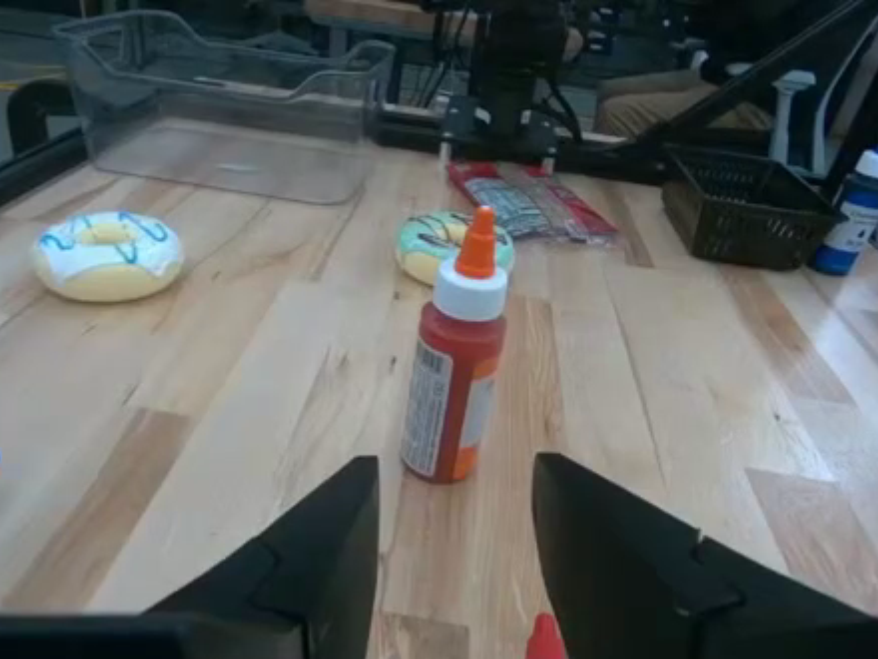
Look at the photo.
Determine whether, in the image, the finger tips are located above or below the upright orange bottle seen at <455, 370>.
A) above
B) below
B
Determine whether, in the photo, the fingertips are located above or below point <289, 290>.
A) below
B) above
A
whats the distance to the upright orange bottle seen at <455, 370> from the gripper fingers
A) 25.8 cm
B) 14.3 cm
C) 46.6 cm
B
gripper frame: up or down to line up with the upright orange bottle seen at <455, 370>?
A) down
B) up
A
